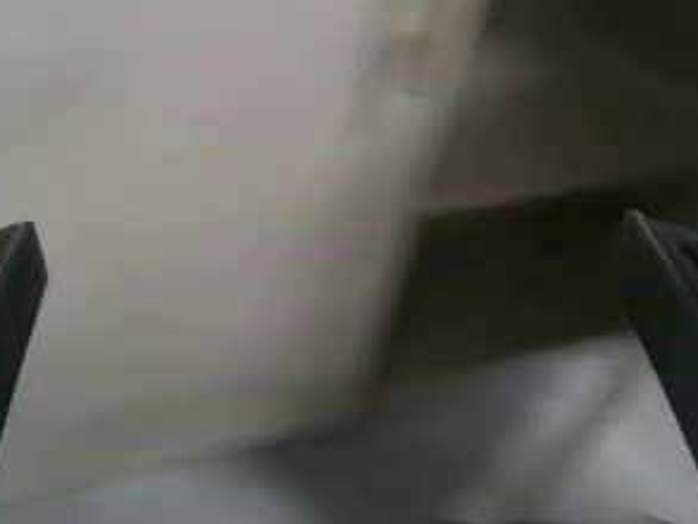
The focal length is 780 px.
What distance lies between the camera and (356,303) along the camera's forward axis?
0.66 meters

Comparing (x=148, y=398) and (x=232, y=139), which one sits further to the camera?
(x=148, y=398)

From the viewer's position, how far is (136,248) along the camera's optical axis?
19.65 inches

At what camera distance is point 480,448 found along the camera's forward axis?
948 millimetres

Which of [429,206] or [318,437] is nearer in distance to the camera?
[429,206]

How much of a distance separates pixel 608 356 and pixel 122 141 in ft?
2.69

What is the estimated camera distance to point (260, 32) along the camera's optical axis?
400 mm

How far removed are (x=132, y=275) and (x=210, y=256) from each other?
0.06 metres

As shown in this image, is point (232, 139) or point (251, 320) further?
point (251, 320)

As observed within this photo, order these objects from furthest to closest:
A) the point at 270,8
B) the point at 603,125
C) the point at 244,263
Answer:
the point at 603,125, the point at 244,263, the point at 270,8

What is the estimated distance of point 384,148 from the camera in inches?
20.26

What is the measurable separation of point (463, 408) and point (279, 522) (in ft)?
0.91

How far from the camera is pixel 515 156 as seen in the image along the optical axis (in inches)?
26.59

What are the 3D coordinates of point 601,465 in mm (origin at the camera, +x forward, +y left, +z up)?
(963, -302, -247)

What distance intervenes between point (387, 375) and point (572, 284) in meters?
0.22

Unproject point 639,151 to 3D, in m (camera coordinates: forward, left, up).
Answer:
(0.711, -0.253, 0.097)

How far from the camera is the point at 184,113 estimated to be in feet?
1.39

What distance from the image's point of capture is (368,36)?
432 mm

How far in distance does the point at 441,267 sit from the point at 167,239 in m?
0.29

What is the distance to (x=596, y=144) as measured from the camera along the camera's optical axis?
2.334ft

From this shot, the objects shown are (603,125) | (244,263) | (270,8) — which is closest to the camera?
(270,8)

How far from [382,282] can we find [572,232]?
0.24 m

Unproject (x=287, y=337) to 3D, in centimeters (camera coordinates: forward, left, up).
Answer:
(65.7, 5.4, -6.4)
